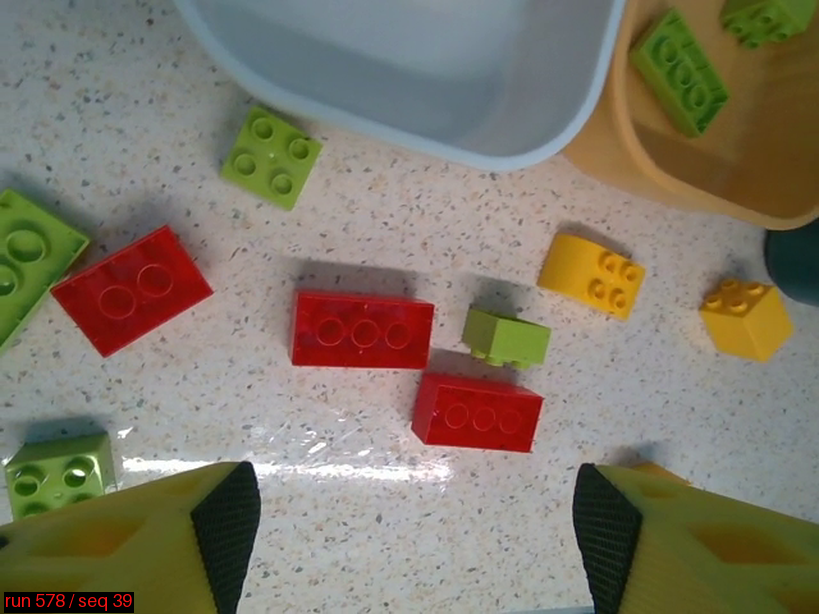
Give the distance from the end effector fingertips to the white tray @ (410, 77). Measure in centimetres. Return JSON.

{"value_cm": 19.9}

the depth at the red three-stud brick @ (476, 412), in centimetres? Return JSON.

{"value_cm": 25.3}

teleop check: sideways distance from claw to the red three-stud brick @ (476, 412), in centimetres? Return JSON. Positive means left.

{"left_cm": -3.0}

